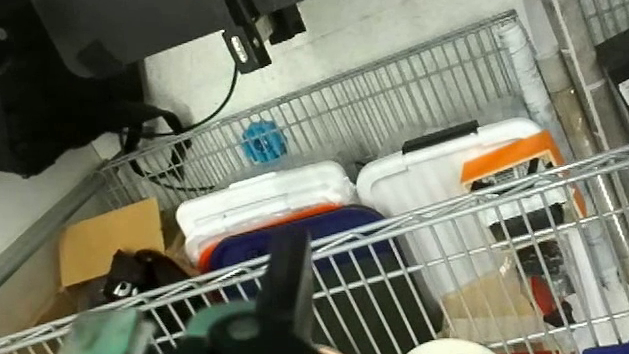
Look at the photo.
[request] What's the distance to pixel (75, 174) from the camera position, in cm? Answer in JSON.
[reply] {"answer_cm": 143.3}
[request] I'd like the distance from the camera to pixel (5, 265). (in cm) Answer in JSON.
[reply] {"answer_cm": 114.0}
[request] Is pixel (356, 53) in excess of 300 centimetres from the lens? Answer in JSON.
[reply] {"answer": false}
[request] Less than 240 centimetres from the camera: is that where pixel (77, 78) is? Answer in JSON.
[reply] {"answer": true}
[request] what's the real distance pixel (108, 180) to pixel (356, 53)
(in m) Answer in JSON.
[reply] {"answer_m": 0.531}
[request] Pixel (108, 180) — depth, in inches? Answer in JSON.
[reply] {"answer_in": 56.6}
